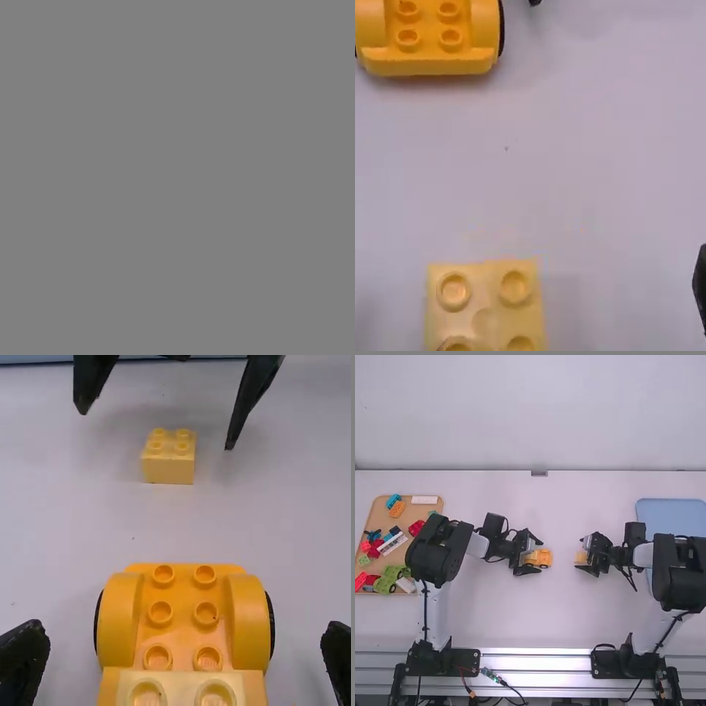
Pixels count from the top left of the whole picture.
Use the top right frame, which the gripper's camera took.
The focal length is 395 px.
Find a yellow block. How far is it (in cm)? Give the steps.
Position in the image: (484, 286)
Edges: (425, 310), (542, 310)
Apparent size = 542 - 425 = 117 px
Actual size ≈ 3.1 cm
Depth = focal length · actual size / apparent size = 395 · 3.1 / 117 = 10.5 cm
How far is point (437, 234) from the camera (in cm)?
13.3
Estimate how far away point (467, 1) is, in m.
0.165
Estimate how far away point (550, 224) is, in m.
0.141
